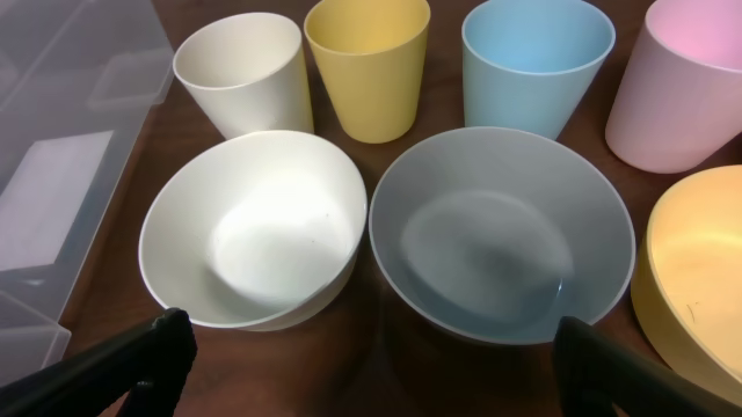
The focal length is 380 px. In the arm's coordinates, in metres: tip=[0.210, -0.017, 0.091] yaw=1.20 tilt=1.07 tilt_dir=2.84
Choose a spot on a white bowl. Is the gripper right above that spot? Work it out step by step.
White bowl: at (256, 226)
Where the gripper would land: (397, 408)
Error right in the image ≈ -0.088 m
Error up in the image ≈ 0.107 m
Image right, in the arm's axes = (cos(yaw), sin(yaw)) = (cos(1.20), sin(1.20)) = (0.362, 0.932)
Image up, in the arm's axes = (-sin(yaw), cos(yaw)) = (-0.932, 0.362)
Move = error right * image right + error up * image up = -0.088 * (0.362, 0.932) + 0.107 * (-0.932, 0.362) = (-0.132, -0.043) m
New position = tip + move = (0.210, -0.017) + (-0.132, -0.043) = (0.078, -0.060) m
Distance to move = sqrt((-0.132)^2 + (-0.043)^2) = 0.139 m
Lined up (within 0.02 m)? 0.139 >= 0.02, so no
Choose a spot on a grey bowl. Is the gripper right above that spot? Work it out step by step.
Grey bowl: at (499, 232)
Where the gripper would land: (397, 408)
Error right in the image ≈ 0.065 m
Error up in the image ≈ 0.093 m
Image right, in the arm's axes = (cos(yaw), sin(yaw)) = (cos(1.20), sin(1.20)) = (0.362, 0.932)
Image up, in the arm's axes = (-sin(yaw), cos(yaw)) = (-0.932, 0.362)
Move = error right * image right + error up * image up = 0.065 * (0.362, 0.932) + 0.093 * (-0.932, 0.362) = (-0.063, 0.094) m
New position = tip + move = (0.210, -0.017) + (-0.063, 0.094) = (0.147, 0.077) m
Distance to move = sqrt((-0.063)^2 + 0.094^2) = 0.113 m
Lined up (within 0.02 m)? 0.113 >= 0.02, so no
